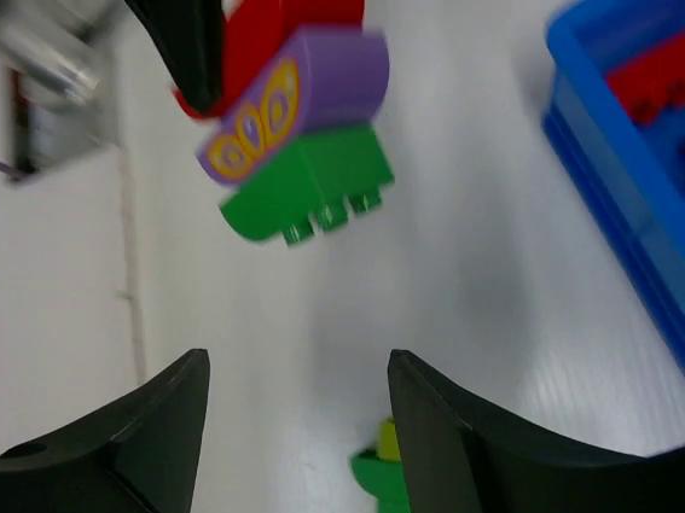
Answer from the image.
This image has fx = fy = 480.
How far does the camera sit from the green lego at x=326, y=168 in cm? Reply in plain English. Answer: It's roughly 12.4 cm from the lens.
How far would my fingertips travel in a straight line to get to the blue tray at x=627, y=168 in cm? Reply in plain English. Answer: The gap is 14.5 cm.
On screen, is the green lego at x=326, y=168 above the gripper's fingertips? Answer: Yes.
